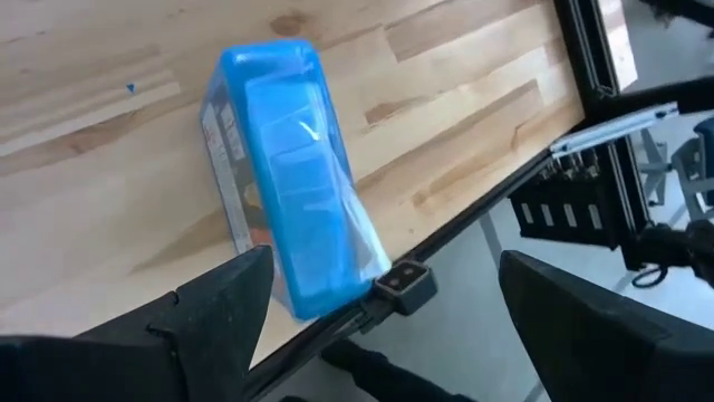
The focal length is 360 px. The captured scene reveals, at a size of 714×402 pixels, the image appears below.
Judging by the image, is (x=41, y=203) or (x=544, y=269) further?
(x=41, y=203)

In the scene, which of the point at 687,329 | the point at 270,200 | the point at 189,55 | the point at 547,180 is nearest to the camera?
the point at 687,329

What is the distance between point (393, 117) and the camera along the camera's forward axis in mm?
382

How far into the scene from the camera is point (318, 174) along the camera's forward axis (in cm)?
17.2

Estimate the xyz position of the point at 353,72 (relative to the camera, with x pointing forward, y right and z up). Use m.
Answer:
(0.357, -0.007, 0.130)

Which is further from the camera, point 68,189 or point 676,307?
point 676,307

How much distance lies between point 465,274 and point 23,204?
163.0cm

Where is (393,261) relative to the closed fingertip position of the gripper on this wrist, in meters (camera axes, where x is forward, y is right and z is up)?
(0.279, 0.026, -0.043)

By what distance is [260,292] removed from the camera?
0.10 meters

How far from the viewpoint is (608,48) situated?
0.54 metres

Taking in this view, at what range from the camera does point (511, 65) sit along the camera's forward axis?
0.47 m

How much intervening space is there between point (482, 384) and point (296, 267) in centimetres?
190.8

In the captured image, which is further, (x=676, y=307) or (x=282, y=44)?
(x=676, y=307)

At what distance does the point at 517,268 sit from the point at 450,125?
34.7cm

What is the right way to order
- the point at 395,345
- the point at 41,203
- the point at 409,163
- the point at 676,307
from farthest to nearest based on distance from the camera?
1. the point at 676,307
2. the point at 395,345
3. the point at 409,163
4. the point at 41,203

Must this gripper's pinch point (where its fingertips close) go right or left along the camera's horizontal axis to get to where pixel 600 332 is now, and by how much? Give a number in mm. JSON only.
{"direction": "right", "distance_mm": 36}

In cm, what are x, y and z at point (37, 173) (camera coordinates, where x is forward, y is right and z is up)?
(24.2, -21.8, 2.1)

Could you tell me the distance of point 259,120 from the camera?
16.0 centimetres

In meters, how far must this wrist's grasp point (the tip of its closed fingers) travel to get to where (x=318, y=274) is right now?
0.07

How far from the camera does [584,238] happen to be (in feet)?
2.16

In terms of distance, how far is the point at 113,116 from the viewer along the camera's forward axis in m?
0.26

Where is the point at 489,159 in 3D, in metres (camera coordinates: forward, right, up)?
(0.455, 0.163, 0.057)

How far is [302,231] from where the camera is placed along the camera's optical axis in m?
0.17

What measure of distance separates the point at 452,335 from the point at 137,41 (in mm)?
1657

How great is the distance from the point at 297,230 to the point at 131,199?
175 millimetres

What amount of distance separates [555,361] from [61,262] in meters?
0.30

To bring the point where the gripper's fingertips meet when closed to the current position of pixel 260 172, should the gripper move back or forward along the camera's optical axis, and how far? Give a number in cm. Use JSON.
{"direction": "forward", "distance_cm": 5.3}
